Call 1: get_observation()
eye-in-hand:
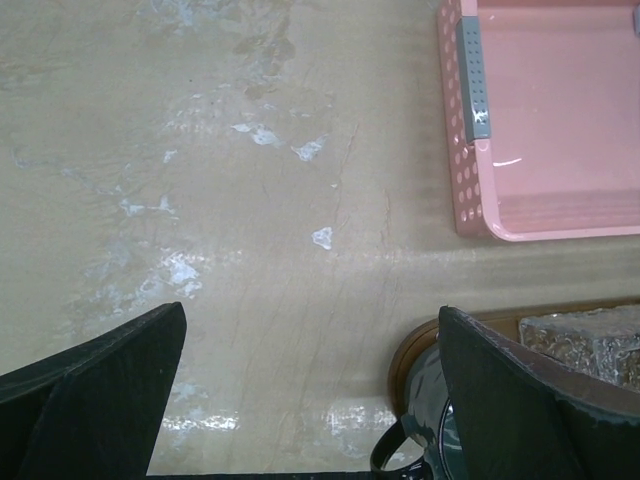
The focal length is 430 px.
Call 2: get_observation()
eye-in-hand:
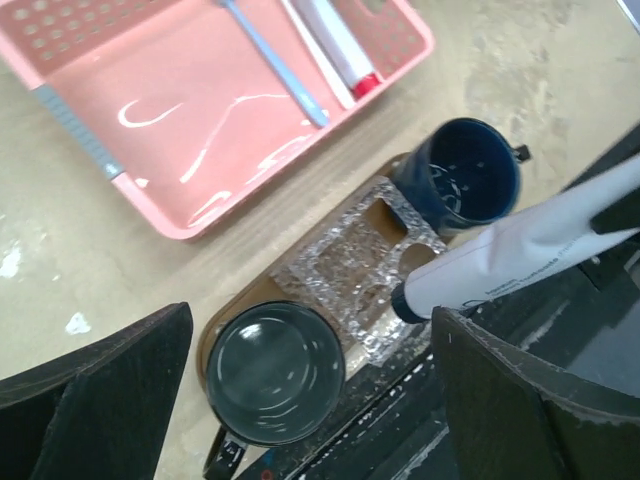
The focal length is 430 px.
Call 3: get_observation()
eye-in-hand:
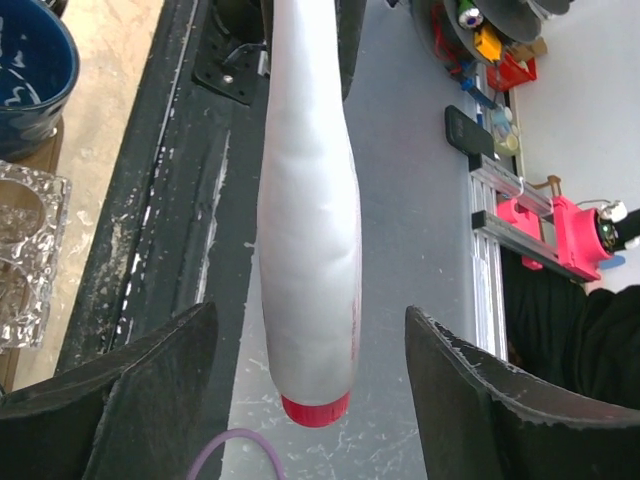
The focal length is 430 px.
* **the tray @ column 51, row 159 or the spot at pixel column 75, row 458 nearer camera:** the spot at pixel column 75, row 458
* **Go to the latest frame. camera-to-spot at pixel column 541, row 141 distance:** 246.5 centimetres
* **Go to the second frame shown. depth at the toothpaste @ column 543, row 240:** 16.3 centimetres
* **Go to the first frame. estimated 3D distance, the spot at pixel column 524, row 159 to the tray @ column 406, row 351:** 18.7 centimetres
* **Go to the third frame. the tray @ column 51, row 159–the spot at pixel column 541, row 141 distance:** 265.2 centimetres
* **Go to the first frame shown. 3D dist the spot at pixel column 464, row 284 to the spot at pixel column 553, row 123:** 15.6 centimetres
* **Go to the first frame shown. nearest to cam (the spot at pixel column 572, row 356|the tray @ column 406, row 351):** the spot at pixel column 572, row 356
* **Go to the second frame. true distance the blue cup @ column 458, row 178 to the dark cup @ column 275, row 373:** 24.4 centimetres
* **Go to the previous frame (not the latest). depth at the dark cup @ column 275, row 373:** 34.8 centimetres
